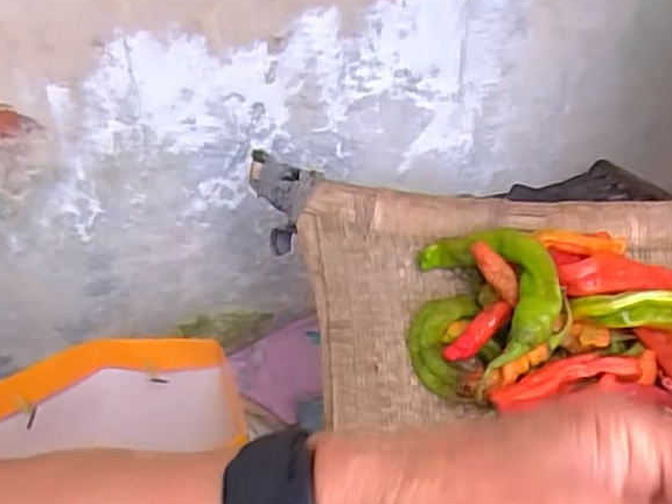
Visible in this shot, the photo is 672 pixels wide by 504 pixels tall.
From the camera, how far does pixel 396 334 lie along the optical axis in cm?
52.8

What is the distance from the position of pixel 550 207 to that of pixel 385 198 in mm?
133

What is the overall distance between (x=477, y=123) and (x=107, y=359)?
514 millimetres

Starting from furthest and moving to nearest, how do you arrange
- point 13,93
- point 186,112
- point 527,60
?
point 527,60 → point 186,112 → point 13,93

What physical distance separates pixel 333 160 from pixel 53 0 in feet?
1.123

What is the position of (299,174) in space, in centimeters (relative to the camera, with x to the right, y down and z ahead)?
(-3.1, -6.6, 60.5)

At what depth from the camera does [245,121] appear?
2.549ft

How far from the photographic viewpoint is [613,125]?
0.928 metres

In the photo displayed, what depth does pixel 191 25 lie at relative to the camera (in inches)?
28.60

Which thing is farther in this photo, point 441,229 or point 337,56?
point 337,56

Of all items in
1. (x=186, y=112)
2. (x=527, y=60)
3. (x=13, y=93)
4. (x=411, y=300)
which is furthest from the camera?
(x=527, y=60)

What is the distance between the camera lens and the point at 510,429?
226 millimetres

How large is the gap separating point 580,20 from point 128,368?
25.41 inches

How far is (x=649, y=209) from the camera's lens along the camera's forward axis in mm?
542

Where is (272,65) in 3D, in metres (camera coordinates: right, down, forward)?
(-0.067, -0.199, 0.757)

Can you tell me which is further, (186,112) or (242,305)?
(242,305)

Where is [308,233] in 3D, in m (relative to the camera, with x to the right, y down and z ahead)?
(-0.023, -0.015, 0.597)

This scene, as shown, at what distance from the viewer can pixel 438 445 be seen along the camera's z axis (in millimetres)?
227

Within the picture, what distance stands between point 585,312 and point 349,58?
43.5cm

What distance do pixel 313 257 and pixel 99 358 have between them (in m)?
0.269

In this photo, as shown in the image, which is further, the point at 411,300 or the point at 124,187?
the point at 124,187

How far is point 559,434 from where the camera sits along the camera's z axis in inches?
8.64

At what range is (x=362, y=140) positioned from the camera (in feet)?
2.791
